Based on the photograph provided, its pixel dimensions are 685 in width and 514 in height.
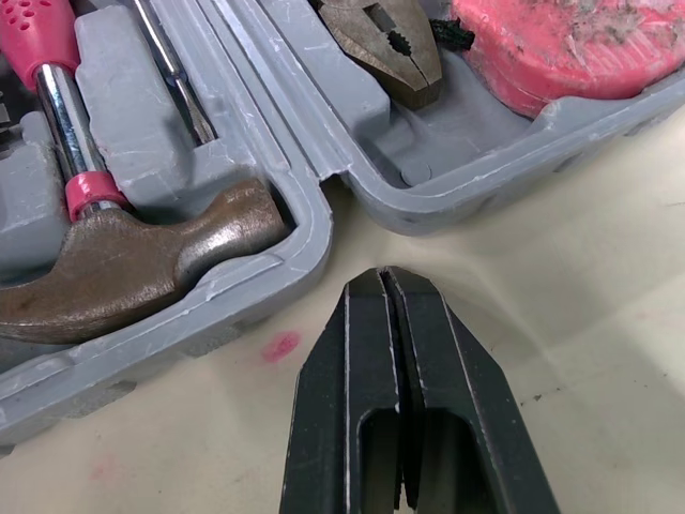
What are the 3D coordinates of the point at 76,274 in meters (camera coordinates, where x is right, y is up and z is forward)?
(-0.053, -0.004, 0.084)

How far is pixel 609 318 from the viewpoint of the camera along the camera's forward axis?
0.327 ft

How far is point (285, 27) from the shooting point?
0.373 feet

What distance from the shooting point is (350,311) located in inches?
3.17

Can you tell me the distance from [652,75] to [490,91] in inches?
1.49

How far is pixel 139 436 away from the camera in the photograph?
9.3 centimetres

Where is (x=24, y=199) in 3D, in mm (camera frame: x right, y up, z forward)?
(-71, 13, 94)

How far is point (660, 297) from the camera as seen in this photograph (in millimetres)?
101

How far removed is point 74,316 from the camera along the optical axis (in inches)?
3.17

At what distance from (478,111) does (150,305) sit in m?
0.096

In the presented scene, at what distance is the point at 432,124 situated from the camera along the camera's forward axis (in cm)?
11.5

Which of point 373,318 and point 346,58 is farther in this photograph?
point 346,58

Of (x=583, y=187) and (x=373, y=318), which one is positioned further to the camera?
(x=583, y=187)

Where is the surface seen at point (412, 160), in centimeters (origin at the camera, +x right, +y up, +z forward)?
(1.9, 2.6, 11.2)

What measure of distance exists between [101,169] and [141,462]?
67mm

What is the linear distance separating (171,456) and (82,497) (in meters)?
0.020

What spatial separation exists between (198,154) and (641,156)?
119mm

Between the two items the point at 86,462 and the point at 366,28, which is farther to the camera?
the point at 366,28

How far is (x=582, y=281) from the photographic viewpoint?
0.103 metres

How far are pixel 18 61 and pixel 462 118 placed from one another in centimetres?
11.9

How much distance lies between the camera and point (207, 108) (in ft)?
0.352
